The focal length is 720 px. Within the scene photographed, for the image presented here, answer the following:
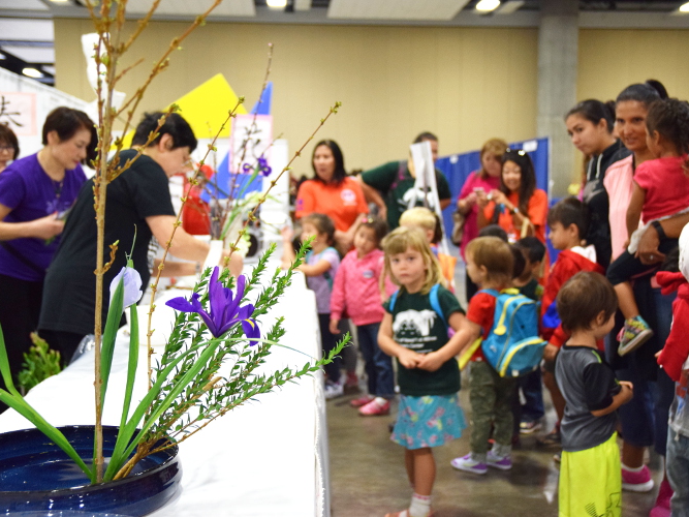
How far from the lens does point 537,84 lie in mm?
11146

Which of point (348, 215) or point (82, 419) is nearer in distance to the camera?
point (82, 419)

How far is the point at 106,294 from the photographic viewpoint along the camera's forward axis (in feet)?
6.51

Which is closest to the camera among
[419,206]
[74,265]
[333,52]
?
[74,265]

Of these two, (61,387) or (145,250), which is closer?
(61,387)

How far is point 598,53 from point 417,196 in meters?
8.41

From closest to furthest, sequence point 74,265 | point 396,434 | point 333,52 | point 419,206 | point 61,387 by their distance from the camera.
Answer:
point 61,387, point 74,265, point 396,434, point 419,206, point 333,52

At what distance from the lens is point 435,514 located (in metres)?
2.37

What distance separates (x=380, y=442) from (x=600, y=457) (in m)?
1.31

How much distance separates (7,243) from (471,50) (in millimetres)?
9578

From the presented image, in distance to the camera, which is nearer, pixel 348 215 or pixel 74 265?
pixel 74 265

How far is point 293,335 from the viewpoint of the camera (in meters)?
1.67

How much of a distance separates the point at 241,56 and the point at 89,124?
28.9 ft

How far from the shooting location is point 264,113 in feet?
13.4

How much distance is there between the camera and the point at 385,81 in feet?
36.6

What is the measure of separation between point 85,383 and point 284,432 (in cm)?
48

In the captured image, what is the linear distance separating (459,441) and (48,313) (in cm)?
186

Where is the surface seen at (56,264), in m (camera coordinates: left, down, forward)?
(0.80, 0.02, 2.00)

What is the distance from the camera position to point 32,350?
7.18ft

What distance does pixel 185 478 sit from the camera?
0.86 m

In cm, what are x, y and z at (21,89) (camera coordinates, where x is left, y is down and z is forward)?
(189, -99, 425)

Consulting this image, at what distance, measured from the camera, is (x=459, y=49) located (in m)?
11.1

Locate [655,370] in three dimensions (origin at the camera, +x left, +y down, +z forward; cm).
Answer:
(-99, 36, 225)
